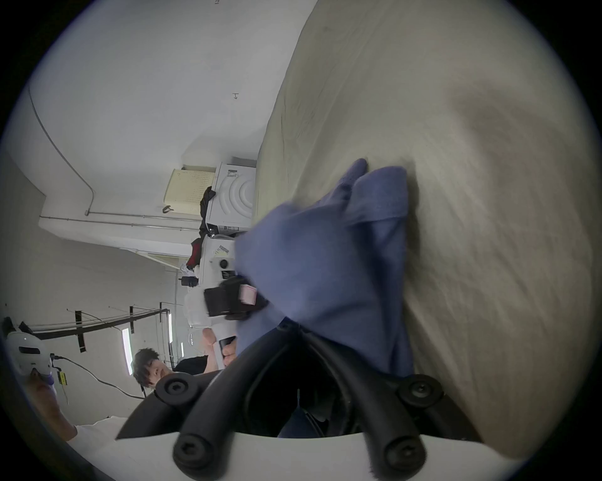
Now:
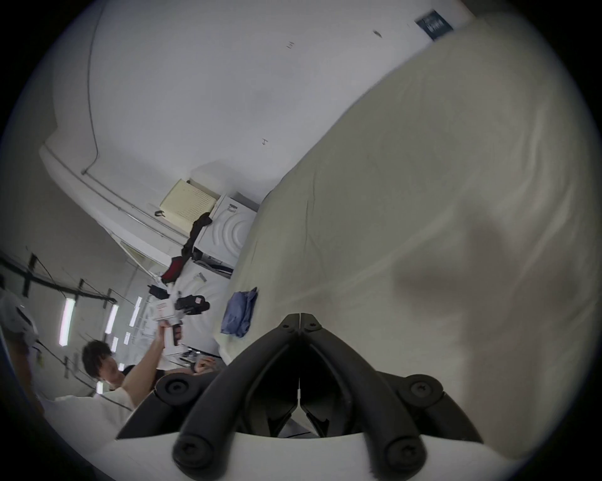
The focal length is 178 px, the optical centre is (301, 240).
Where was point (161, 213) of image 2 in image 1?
[168, 208]
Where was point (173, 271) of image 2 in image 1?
[195, 254]
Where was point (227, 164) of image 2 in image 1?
[210, 135]
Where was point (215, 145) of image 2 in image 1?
[191, 122]
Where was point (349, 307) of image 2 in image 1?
[324, 171]
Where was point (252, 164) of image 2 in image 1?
[234, 123]
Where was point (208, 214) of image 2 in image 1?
[210, 188]
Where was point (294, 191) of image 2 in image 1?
[274, 121]
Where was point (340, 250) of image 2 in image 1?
[305, 121]
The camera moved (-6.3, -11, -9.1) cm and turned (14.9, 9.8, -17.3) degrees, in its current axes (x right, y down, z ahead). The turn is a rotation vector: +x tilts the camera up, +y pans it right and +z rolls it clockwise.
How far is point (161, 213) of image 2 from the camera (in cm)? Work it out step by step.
In image 1: (168, 208)
Lens distortion: too large to triangulate
Estimated depth ≈ 131.8 cm
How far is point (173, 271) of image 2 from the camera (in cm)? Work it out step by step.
In image 1: (195, 254)
Lens distortion: too large to triangulate
Estimated depth ≈ 102.1 cm
